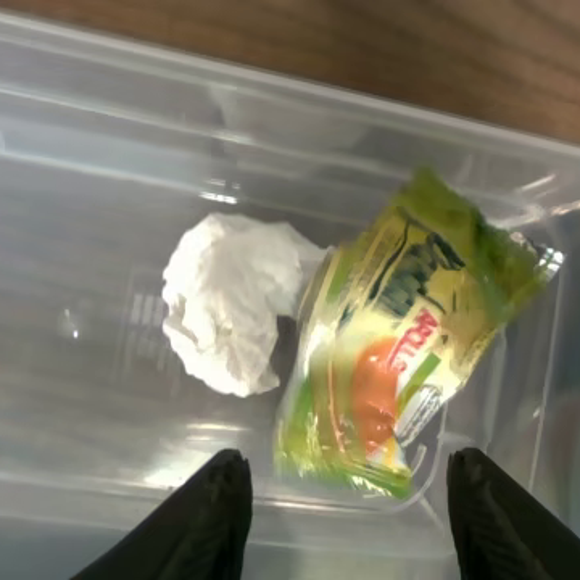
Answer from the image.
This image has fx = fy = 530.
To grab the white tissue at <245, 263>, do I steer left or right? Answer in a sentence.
From the hand's current position, the white tissue at <245, 263> is to the left.
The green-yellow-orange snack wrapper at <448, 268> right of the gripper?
yes
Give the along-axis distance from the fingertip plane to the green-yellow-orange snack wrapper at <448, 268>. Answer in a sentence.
Ignoring sideways offset, the green-yellow-orange snack wrapper at <448, 268> is ahead of the fingertips along the tool axis by 7.2 centimetres.
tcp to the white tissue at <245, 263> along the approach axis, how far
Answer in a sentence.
The gripper's remaining advance to be level with the white tissue at <245, 263> is 8.8 centimetres.
